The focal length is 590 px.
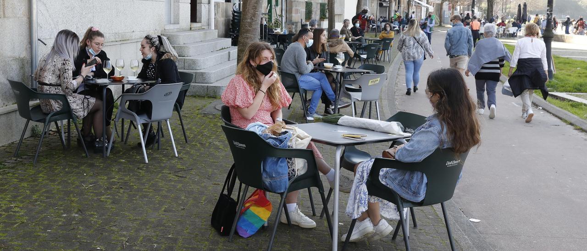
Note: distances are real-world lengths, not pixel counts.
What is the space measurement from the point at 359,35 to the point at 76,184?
21.5 m

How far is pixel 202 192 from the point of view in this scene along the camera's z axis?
5.45 m

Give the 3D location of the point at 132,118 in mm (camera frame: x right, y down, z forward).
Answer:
(-1755, -73, 6434)

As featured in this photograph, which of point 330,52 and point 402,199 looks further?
point 330,52

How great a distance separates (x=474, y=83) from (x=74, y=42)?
40.2ft

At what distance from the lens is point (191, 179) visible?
5.83 metres

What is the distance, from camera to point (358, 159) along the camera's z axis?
193 inches

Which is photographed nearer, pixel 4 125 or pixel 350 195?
pixel 350 195

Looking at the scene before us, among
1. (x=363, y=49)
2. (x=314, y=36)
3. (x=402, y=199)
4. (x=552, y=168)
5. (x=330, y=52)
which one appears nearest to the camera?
(x=402, y=199)

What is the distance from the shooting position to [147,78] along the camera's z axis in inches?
283

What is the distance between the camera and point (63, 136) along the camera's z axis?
23.2ft

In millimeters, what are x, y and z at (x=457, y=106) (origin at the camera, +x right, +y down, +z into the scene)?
(1039, -117, 3725)

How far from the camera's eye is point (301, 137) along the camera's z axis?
4.04 metres

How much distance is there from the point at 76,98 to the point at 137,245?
2.89m

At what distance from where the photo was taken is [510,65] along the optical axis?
1040cm

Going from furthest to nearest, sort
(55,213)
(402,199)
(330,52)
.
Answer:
(330,52) → (55,213) → (402,199)

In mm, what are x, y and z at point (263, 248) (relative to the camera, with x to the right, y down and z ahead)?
(-211, 876, 4207)

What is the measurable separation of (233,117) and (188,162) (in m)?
1.79

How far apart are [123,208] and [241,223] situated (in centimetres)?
115

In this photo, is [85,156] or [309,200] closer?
[309,200]

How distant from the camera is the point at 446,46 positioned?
13.0m

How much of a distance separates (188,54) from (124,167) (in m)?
6.50

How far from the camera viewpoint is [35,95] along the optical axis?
6.01 meters
